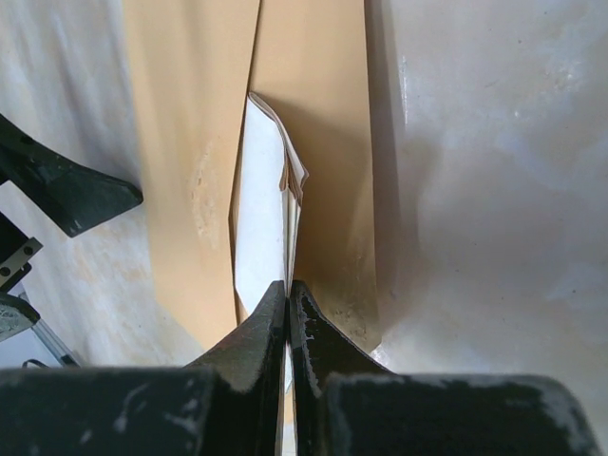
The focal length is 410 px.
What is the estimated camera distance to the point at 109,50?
21.0 cm

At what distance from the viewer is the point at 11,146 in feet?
0.779

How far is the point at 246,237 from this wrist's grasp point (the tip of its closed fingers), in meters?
0.037

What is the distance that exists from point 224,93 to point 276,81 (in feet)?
0.097

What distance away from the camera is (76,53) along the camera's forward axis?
0.778 feet

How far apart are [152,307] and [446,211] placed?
24.3cm

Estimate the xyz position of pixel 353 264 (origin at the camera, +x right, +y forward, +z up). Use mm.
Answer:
(17, 142, -13)

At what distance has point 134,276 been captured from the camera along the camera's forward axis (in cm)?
30.0

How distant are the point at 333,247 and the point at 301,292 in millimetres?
26

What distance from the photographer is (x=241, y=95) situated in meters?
0.151

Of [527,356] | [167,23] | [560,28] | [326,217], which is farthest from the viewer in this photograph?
[167,23]

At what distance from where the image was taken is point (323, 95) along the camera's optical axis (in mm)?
128

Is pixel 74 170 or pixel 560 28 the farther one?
pixel 74 170

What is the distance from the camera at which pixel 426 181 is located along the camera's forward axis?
0.378ft

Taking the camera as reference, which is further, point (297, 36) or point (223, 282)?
point (223, 282)

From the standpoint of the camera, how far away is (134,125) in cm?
21.9

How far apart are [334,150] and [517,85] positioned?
55 mm

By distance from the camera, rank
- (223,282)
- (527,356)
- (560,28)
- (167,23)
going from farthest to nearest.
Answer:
(223,282)
(167,23)
(527,356)
(560,28)

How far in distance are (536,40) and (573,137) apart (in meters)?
0.022

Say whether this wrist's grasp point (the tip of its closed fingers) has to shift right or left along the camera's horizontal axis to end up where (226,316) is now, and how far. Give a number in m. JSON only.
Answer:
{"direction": "left", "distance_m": 0.036}

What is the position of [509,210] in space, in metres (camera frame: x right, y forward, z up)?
(0.051, 0.103, 0.004)

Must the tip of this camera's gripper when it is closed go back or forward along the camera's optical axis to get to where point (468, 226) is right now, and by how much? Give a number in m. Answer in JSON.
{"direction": "back", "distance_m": 0.037}

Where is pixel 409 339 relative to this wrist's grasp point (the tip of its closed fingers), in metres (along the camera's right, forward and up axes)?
(0.041, -0.009, -0.016)

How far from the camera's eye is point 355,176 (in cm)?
13.0

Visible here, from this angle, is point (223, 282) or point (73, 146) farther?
point (73, 146)

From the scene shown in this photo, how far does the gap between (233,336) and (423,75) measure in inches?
3.14

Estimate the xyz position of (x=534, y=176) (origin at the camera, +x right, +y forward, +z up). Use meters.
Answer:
(0.054, 0.096, 0.012)
